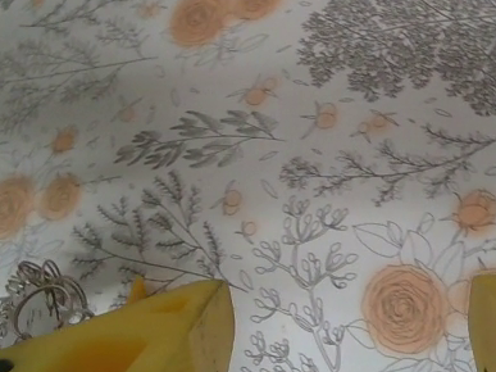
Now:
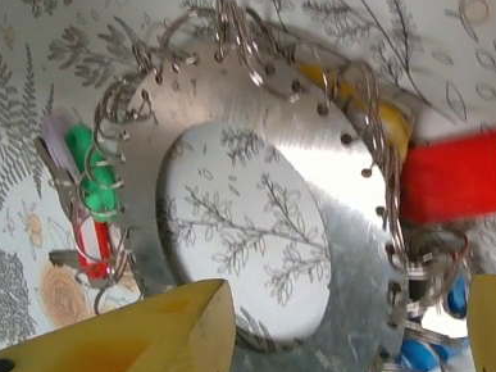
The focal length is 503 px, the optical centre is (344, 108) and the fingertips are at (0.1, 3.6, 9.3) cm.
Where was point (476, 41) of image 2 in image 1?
[251, 244]
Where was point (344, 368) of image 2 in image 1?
out of view
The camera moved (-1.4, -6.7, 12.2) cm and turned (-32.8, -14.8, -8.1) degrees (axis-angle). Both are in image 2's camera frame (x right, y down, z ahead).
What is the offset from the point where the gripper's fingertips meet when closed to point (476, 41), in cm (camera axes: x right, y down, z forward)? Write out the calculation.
Same point in image 1: (251, 244)
Lens distortion: small
With the camera's turn undone = (251, 244) rotated by (32.8, 14.8, 8.1) degrees = (388, -58)
Parallax in y = -58 - 41 = -99 px
Pixels from centre = -58 - 108 = -166 px
Depth = (focal length × move down - pixels from centre × move ahead) / parallax = (503 × (-6.7) - (-166) × 12.2) / (-99) = (-3370.1 - (-2025.2)) / (-99) = -1344.9 / (-99) = 13.6 cm
Right of the camera = (x - centre x) × depth / focal length = (476 - 344) × 13.6 / 503 = 3.6 cm
Down from the camera = (y - centre y) × depth / focal length = (41 - 108) × 13.6 / 503 = -1.8 cm
Offset = (right, down, depth) - fingertips = (3.6, -1.8, 13.6) - (0.1, 3.6, 9.3) = (3.5, -5.4, 4.3) cm
Would the fingertips close on that exact spot? no
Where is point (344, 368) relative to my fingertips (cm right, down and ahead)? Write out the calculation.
Same point in image 1: out of view, so can't triangulate
Depth ≈ 16.3 cm
Right of the camera = (x - centre x) × depth / focal length = (344 - 344) × 16.3 / 503 = 0.0 cm
Down from the camera = (y - centre y) × depth / focal length = (368 - 108) × 16.3 / 503 = 8.4 cm
Offset = (right, down, depth) - fingertips = (0.0, 8.4, 16.3) - (0.1, 3.6, 9.3) = (-0.1, 4.8, 7.0) cm
Would the fingertips close on that exact spot? no
